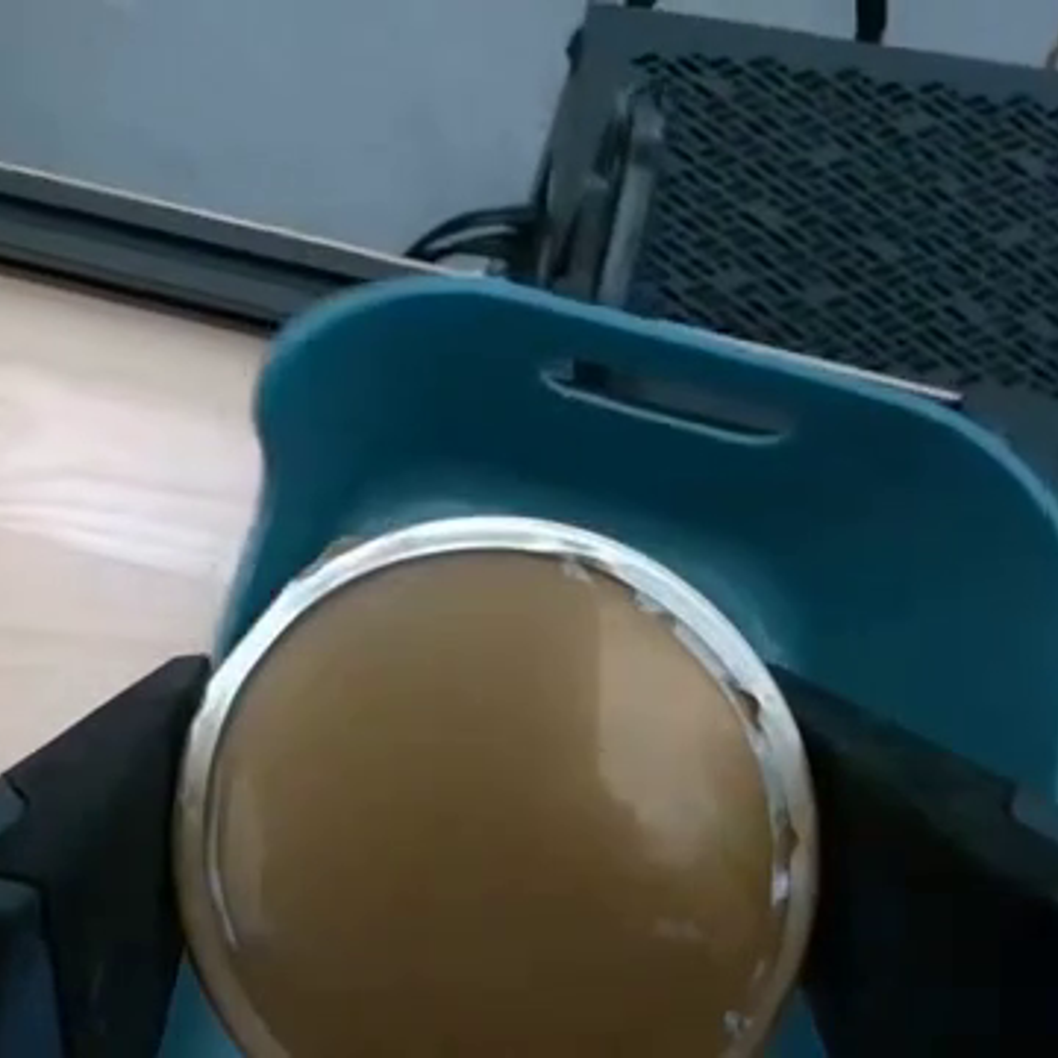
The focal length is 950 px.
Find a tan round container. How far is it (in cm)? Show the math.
Position in the image: (495, 862)
Endpoints: (183, 787), (809, 787)
Span in pixels = 809 − 183 = 626 px
Physical span ≈ 5.4 cm
Distance = focal length × physical span ÷ span in pixels = 950 × 5.4 ÷ 626 = 8.2 cm
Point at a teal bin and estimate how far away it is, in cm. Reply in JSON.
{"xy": [836, 504], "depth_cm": 19.2}
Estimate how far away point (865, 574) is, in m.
0.198
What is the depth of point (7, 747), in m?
0.220
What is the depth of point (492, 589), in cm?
8.6
